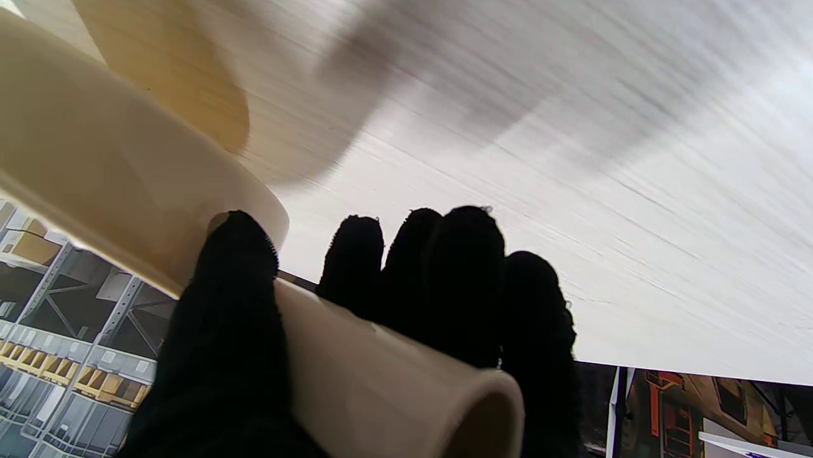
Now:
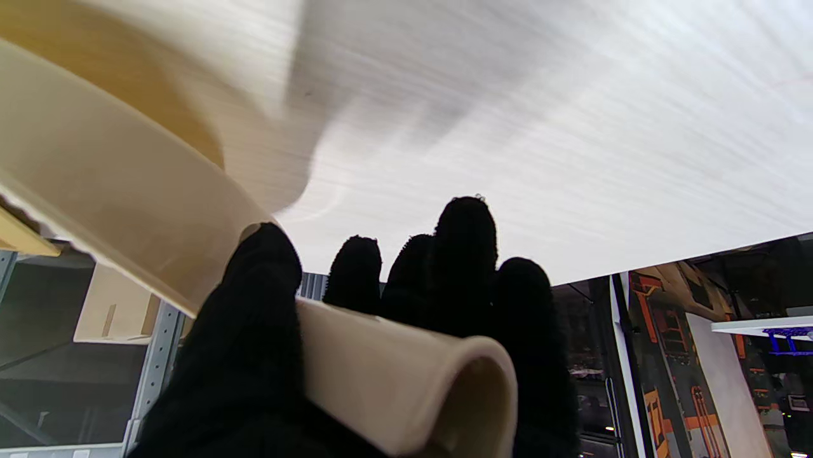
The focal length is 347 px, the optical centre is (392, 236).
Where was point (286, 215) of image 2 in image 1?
hidden
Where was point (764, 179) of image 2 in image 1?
[612, 336]
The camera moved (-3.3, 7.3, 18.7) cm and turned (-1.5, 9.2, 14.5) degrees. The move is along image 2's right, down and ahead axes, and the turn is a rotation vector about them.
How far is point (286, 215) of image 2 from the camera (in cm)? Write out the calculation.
In image 1: hidden, so can't triangulate
Depth by eye ≈ 27.2 cm
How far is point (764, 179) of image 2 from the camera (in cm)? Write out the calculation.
In image 1: (612, 336)
Lens distortion: small
With the camera's turn undone = (612, 336) rotated by (1.5, -9.2, -14.5) degrees = (555, 272)
Parallax in x = 555 - 764 = -209 px
Pixels from centre = 555 - 392 = 163 px
Depth = (focal length * move right - pixels from centre * move ahead) / parallax = (347 * (-3.3) - 163 * 18.7) / (-209) = (-1145.1 - 3048.1) / (-209) = -4193.2 / (-209) = 20.1 cm
